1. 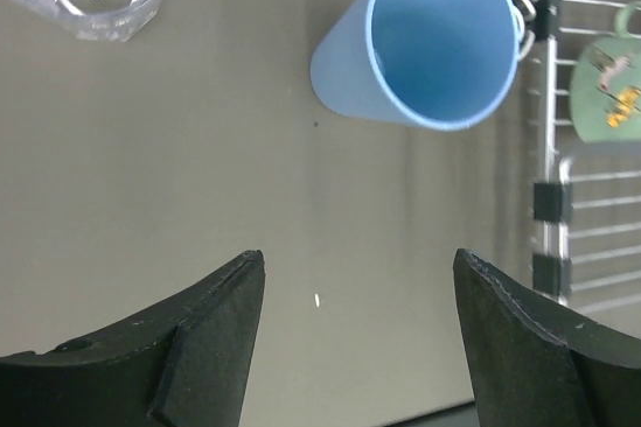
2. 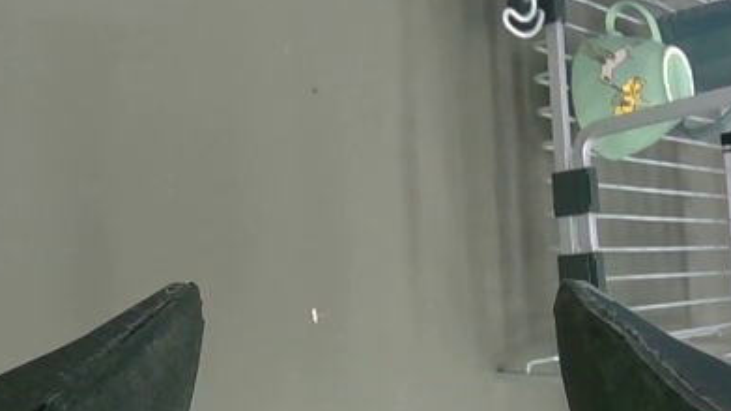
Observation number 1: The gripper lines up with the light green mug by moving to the right.
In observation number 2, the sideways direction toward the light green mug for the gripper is right.
